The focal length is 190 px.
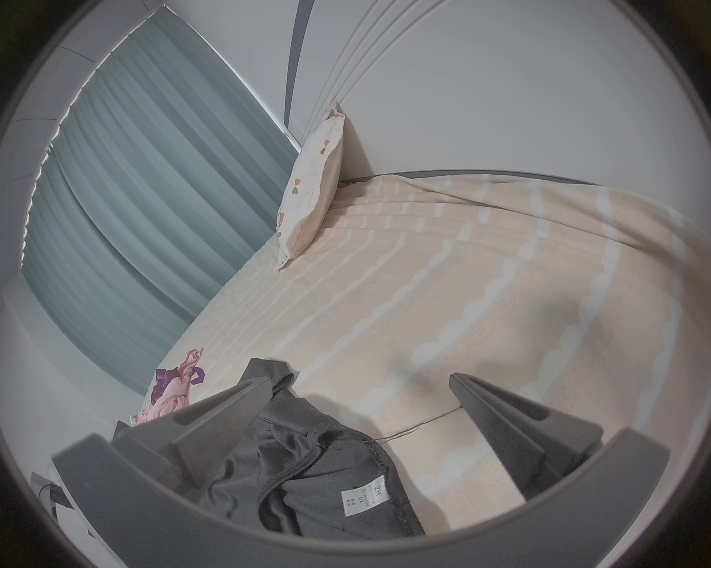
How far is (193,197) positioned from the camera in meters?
1.020

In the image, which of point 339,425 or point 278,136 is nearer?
point 339,425

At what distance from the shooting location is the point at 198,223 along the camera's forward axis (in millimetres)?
1110

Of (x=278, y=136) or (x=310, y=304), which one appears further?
(x=278, y=136)

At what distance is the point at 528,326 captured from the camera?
112 millimetres

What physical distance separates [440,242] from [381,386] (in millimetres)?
179

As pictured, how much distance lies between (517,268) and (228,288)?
3.544 ft

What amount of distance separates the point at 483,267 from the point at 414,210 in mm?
176

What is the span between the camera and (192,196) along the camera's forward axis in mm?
1018

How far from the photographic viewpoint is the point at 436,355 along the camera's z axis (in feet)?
0.472

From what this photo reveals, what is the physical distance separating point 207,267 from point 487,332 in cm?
168.9

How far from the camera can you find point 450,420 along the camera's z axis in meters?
0.105

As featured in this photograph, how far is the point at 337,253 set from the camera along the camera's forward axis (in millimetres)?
367

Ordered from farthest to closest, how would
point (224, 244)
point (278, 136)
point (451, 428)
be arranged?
1. point (224, 244)
2. point (278, 136)
3. point (451, 428)

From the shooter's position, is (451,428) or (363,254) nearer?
(451,428)

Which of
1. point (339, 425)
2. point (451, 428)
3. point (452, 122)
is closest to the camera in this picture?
point (451, 428)

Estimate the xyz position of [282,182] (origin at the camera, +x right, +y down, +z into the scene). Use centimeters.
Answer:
(-53.4, -75.4, 125.9)

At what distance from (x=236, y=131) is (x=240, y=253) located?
2.905 ft

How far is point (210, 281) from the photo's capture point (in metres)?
1.311

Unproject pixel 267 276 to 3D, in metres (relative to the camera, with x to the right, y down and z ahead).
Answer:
(-0.260, -0.026, 0.543)

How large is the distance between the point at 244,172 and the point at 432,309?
1.501 m

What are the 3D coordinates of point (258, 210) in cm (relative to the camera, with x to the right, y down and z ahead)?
(-70.6, -54.1, 126.7)

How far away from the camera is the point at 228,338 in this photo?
0.424 meters
